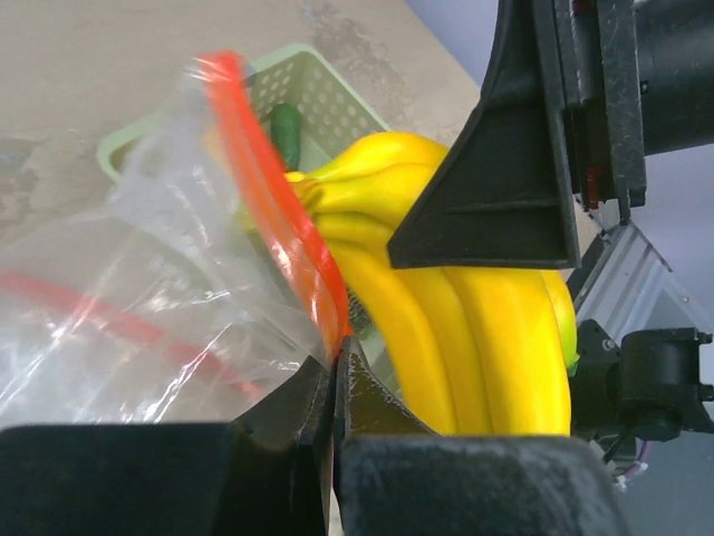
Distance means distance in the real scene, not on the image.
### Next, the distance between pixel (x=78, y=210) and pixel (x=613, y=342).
56.5 cm

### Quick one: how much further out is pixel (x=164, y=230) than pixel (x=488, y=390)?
12.4 cm

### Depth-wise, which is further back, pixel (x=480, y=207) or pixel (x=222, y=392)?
pixel (x=222, y=392)

